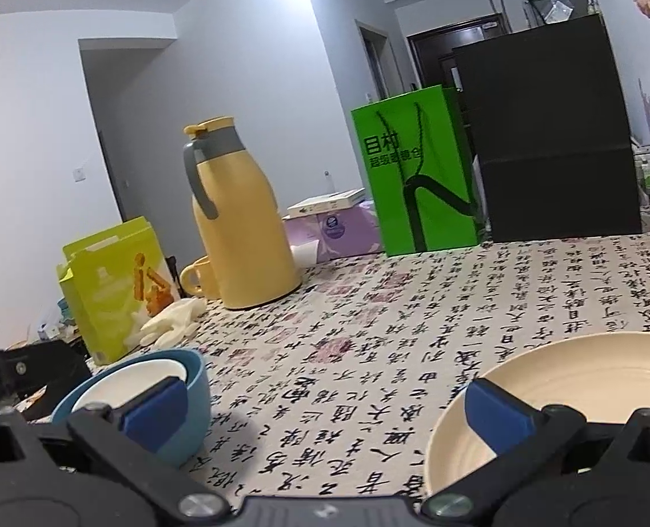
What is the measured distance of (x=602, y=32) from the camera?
17.91 inches

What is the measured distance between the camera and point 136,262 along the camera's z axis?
72.0 centimetres

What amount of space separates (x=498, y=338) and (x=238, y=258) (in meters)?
0.45

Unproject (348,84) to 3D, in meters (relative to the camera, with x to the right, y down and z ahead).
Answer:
(0.186, -1.446, 3.211)

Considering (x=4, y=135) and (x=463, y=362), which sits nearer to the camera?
(x=463, y=362)

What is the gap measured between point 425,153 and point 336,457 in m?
0.55

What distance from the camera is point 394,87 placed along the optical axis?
4313 mm

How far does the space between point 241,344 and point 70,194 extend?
2.70 metres

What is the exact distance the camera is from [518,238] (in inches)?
25.96

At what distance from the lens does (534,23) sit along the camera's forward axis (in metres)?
2.58

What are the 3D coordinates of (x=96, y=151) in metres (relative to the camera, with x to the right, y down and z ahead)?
(-1.709, -0.856, 2.792)

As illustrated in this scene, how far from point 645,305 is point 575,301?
8.4 centimetres

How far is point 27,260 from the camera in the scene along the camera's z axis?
225.8 centimetres

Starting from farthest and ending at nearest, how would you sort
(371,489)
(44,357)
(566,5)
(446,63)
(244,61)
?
(446,63) → (244,61) → (566,5) → (371,489) → (44,357)

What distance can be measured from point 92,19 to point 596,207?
3.76 meters

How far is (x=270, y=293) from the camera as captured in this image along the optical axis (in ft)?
2.35

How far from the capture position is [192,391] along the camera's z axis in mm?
301

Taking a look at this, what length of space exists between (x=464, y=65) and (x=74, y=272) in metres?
0.71

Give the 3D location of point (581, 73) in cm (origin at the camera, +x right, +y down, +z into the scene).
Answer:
(38.1, -28.8, 50.4)

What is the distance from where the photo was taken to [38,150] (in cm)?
236.2

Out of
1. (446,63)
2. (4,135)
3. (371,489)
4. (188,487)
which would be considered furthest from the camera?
(446,63)

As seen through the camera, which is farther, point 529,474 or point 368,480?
point 368,480

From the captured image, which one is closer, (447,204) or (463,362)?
(463,362)
